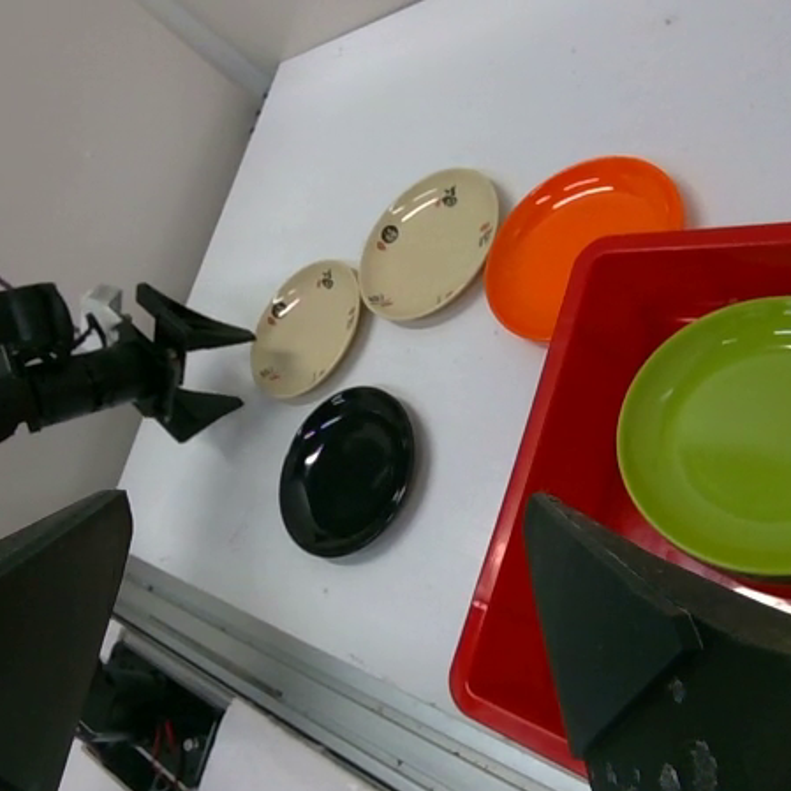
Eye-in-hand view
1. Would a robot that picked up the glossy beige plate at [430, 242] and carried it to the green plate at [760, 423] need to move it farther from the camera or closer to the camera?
Closer.
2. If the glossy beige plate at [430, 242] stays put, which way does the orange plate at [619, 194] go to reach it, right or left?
Left.
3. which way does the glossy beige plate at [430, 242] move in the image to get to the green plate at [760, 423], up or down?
Down.
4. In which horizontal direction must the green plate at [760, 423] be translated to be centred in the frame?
Left.
